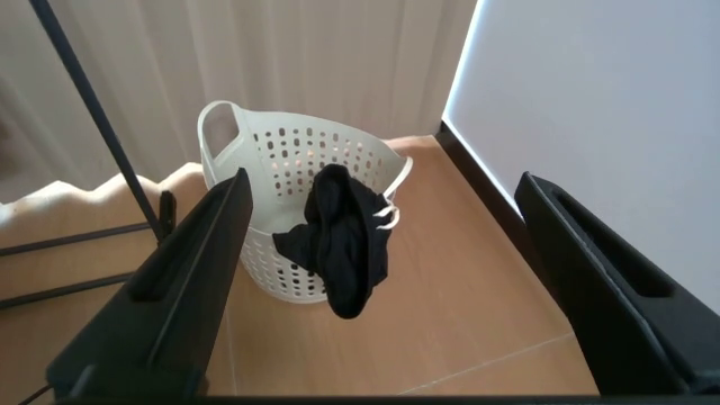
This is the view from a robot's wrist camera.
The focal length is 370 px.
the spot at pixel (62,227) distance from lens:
102 cm
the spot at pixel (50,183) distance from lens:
107 cm
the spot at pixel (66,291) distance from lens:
87 cm
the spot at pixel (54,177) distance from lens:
103 cm
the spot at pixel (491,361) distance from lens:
86 cm
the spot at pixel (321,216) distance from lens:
61 cm
